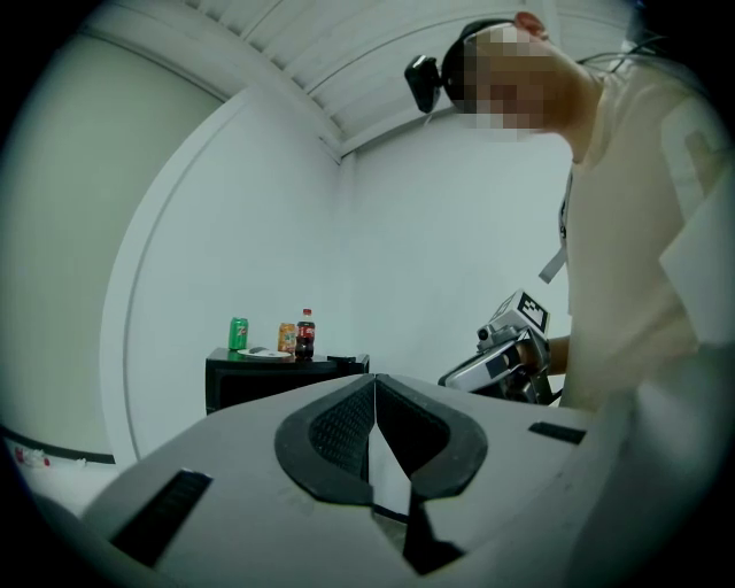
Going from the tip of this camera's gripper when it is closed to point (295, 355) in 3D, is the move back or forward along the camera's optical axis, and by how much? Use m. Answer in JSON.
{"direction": "forward", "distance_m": 0.404}

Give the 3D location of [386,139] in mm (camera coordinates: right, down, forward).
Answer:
(150, -1420, 1282)

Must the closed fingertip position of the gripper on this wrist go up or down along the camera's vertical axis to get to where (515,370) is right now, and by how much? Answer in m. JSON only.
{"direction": "down", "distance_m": 0.042}

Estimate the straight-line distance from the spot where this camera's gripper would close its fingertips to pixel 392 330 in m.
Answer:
0.747

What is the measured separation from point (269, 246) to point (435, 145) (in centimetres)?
133.4

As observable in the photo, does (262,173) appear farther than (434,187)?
No

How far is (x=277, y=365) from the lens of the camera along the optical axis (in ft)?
1.238

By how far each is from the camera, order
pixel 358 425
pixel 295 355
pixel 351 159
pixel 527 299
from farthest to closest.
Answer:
pixel 351 159 → pixel 295 355 → pixel 527 299 → pixel 358 425

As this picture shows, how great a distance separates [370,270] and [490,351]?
0.840 metres

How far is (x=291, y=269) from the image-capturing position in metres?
0.870

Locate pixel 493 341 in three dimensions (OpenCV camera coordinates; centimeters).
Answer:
(17.6, 6.8, 21.3)

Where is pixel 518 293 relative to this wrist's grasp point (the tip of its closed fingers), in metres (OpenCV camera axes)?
(0.209, -0.054, 0.099)

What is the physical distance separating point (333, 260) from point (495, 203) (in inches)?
39.20

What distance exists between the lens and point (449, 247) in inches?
31.53

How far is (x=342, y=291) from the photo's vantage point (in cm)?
102.5

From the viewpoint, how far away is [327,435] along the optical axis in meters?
0.061

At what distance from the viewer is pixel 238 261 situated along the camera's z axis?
64.1cm

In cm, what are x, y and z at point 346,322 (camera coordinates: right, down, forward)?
(-13.6, 16.2, 97.4)

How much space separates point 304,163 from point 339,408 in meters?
1.445

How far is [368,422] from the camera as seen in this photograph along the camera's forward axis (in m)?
0.094

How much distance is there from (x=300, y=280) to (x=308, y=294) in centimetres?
9.0

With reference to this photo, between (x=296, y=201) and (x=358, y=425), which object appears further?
(x=296, y=201)

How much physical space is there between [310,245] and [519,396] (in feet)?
3.600

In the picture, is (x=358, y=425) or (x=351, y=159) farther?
(x=351, y=159)

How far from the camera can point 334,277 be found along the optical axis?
1061 millimetres

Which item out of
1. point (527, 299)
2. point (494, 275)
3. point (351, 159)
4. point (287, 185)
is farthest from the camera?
point (351, 159)

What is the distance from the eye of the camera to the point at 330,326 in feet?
3.319
